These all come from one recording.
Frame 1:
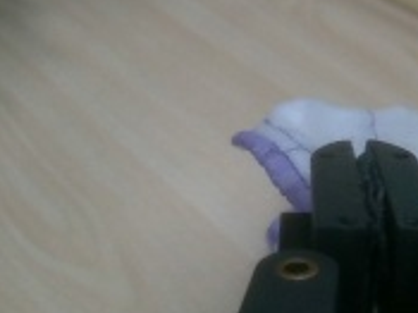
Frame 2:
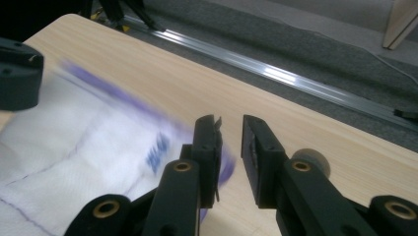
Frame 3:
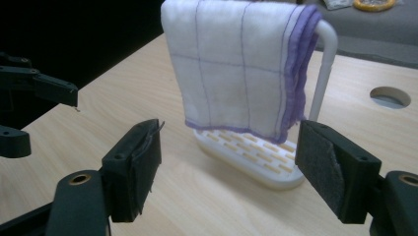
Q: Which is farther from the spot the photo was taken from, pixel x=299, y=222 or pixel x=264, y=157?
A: Pixel x=264, y=157
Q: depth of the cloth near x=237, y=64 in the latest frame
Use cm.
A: Around 17.7 cm
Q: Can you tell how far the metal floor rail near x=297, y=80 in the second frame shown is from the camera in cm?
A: Around 109.0 cm
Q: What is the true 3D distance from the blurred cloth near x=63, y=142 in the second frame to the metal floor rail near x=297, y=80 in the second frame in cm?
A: Around 105.1 cm
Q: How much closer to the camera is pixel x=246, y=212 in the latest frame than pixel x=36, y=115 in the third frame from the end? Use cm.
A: 5.0 cm
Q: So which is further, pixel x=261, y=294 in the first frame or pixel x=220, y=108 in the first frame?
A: Pixel x=220, y=108 in the first frame
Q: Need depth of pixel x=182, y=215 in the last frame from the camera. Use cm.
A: Around 26.1 cm
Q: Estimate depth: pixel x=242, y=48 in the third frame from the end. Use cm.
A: Around 30.5 cm
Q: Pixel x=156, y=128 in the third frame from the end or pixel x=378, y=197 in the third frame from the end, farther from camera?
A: Pixel x=156, y=128 in the third frame from the end
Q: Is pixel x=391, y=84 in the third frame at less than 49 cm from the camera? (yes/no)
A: Yes
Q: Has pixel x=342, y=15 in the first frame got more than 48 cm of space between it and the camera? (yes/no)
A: No
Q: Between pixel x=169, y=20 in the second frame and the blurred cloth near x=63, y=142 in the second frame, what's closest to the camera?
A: The blurred cloth near x=63, y=142 in the second frame
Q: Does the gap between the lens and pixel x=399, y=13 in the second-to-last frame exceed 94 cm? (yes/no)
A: Yes
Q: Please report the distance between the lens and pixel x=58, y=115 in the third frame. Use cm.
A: Around 44.9 cm
